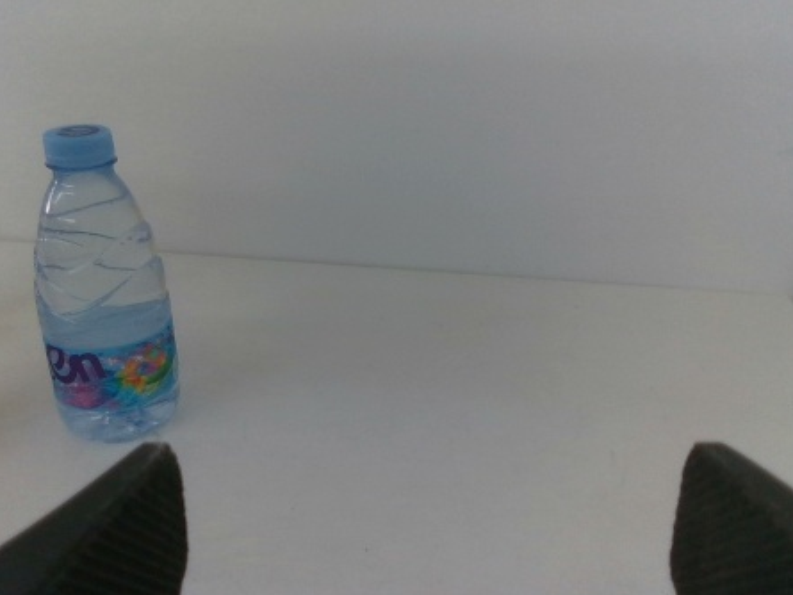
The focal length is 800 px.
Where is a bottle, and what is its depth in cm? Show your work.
Location: (100, 282)
Opposite edges: (69, 127), (129, 439)
Apparent size = √((129 − 69)² + (439 − 127)²) = 318 px
Actual size ≈ 16.7 cm
Depth = focal length × actual size ÷ apparent size = 800 × 16.7 ÷ 318 = 42.0 cm
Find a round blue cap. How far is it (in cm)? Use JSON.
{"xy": [77, 145], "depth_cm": 38.3}
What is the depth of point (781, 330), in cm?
58.0
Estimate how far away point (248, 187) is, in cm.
65.3
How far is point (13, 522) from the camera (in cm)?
38.3
